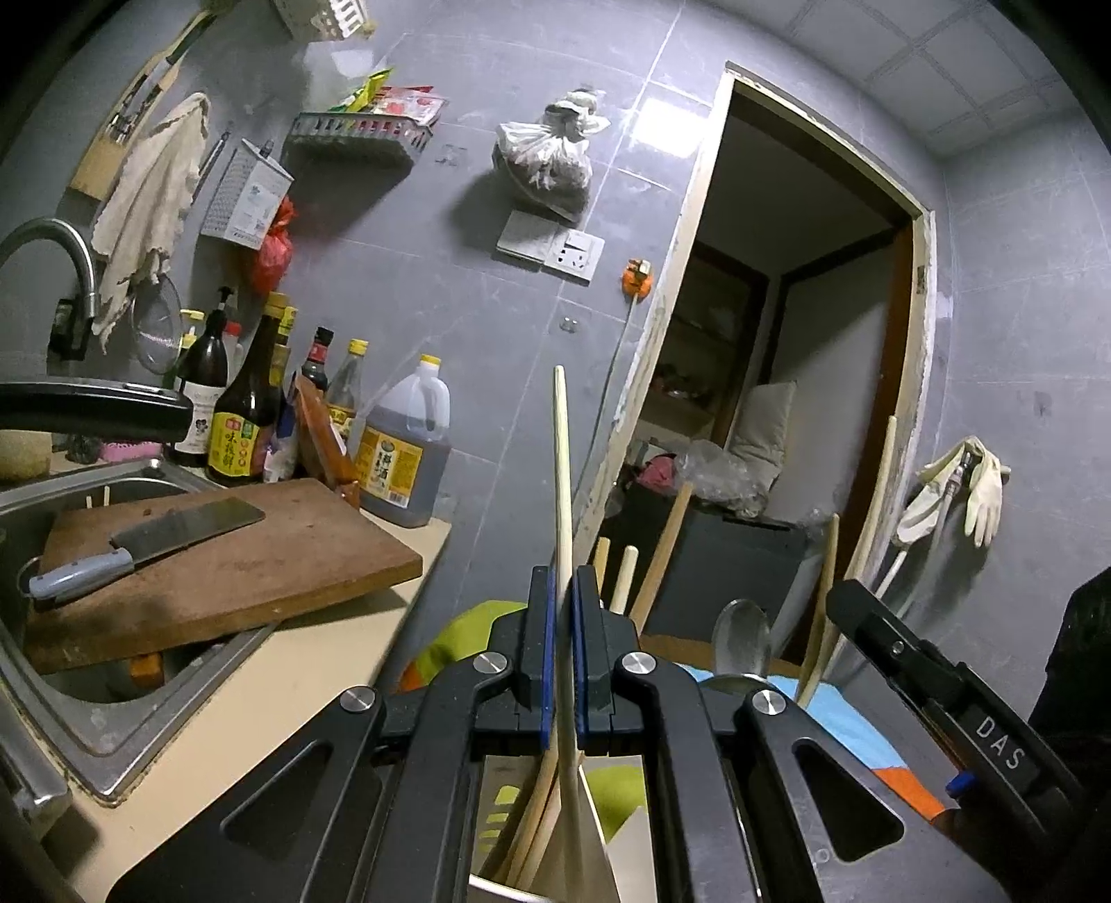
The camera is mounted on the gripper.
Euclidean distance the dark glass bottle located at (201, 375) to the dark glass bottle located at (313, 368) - 19.9 centimeters
